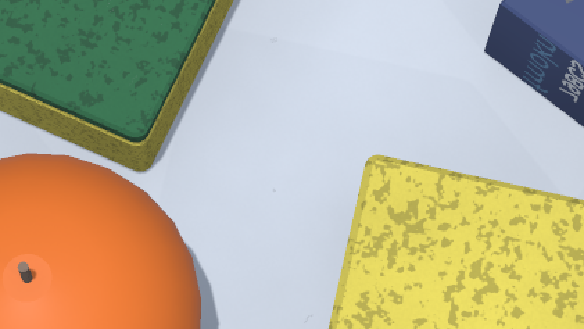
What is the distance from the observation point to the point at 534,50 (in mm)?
558

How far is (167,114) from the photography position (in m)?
0.558

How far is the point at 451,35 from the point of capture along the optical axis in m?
0.585

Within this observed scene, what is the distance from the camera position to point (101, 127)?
543 mm

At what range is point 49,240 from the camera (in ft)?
1.603

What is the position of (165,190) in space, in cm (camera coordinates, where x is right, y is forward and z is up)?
(-3.4, 56.9, -0.7)

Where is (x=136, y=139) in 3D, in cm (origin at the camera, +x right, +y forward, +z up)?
(-4.0, 54.2, 0.6)

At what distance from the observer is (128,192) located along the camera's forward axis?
1.668ft

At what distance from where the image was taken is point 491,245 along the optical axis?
52.9cm

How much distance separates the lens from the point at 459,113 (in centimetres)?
57.8

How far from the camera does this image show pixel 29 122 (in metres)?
0.571
